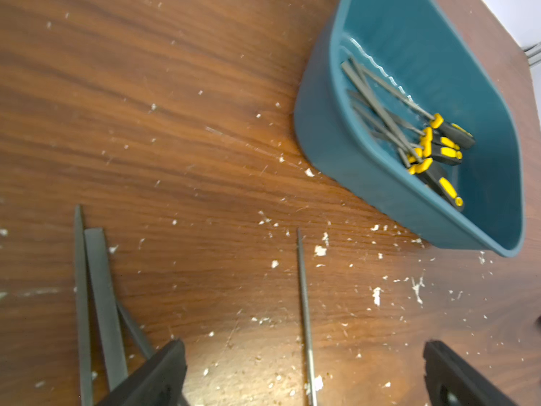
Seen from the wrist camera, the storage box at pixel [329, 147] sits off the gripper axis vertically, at 4.8 cm up.
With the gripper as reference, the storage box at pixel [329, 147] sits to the right.
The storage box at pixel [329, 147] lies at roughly 16.1 cm from the camera.
